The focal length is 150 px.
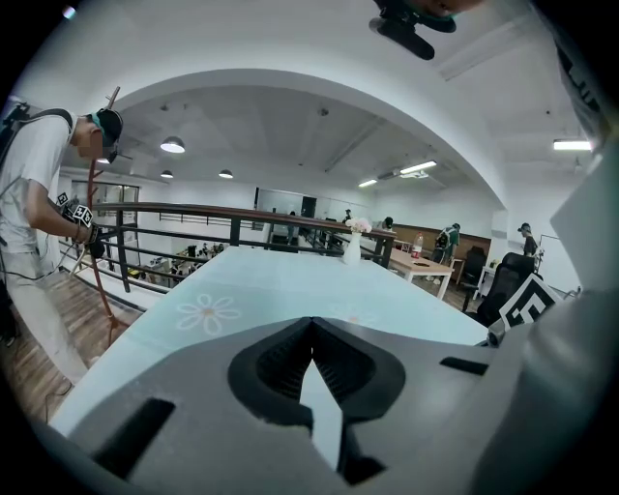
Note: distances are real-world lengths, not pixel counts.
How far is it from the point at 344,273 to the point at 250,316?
0.519 m

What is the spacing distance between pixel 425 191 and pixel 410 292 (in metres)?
5.399

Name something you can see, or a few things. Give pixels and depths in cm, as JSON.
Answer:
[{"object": "dark railing", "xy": [194, 207], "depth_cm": 86.9}, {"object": "white vase", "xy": [351, 249], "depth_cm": 84.7}]

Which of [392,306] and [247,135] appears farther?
[247,135]

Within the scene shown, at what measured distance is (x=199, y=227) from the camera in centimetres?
562.6

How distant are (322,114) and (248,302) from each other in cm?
290.3

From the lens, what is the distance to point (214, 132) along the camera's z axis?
3500 millimetres

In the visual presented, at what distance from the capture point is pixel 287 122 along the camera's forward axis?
3162 millimetres

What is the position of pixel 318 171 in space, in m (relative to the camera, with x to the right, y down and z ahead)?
(0.400, -3.137, 5.630)

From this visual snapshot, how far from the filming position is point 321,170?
221.87 inches

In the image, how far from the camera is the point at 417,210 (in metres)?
4.339

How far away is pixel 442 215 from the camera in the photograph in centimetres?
349.9

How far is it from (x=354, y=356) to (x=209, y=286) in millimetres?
464

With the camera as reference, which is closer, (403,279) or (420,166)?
(403,279)

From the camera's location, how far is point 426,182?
153.57 inches

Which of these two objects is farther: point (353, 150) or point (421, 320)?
point (353, 150)

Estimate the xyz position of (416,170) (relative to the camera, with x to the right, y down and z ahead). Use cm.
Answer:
(295.8, -211.9, 321.8)

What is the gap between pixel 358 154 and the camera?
4115 mm
